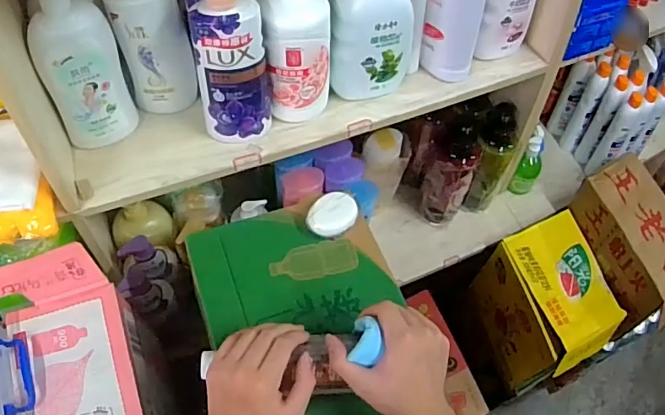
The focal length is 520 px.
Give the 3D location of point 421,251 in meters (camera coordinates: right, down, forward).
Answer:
(0.185, 0.090, 1.057)

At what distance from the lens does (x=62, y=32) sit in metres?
0.525

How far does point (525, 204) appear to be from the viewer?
3.741ft

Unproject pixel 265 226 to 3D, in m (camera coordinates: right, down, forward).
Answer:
(-0.081, 0.023, 0.627)

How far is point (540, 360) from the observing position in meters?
0.978

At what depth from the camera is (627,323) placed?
3.283 ft

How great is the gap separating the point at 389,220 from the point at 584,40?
53.0 cm

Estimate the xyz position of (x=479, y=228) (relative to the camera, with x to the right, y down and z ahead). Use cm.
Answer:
(32.1, 4.8, 109.2)

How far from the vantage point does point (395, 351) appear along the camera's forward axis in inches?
18.44

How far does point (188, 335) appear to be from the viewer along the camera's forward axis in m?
0.836

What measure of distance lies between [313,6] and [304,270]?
31.4 centimetres

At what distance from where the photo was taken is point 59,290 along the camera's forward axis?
0.585 metres

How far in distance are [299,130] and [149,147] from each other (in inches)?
8.33

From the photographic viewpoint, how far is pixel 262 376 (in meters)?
0.454

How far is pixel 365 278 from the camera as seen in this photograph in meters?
0.620
